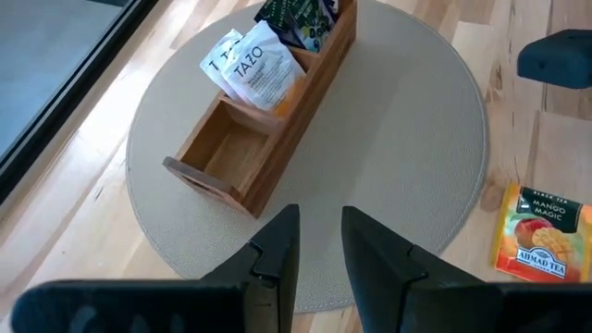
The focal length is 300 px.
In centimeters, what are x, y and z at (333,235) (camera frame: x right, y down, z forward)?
(3.1, 5.8, 26.2)

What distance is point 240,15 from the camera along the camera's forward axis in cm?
40.0

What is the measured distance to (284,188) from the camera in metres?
0.288

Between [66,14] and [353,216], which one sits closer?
[353,216]

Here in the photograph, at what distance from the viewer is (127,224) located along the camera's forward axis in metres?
0.297

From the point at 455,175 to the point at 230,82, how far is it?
218mm

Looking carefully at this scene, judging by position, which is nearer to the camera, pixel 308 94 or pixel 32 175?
pixel 308 94

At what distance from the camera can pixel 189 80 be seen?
0.365 meters

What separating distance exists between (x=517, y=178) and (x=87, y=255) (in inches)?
15.98

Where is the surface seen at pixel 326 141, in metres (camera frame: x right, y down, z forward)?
(0.029, -0.028, 0.302)

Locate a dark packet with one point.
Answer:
[296, 14]

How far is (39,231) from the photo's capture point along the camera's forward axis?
1.014 ft

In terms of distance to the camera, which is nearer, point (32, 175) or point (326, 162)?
point (326, 162)

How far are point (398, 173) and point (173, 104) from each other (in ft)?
0.869

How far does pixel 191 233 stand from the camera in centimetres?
28.3

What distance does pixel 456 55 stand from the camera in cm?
32.2

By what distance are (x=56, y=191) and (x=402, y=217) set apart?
0.364 metres

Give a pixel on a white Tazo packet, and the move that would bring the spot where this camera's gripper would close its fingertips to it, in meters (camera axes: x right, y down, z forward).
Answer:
(250, 68), offset (-0.053, -0.109, 0.158)

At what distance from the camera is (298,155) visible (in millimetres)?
300
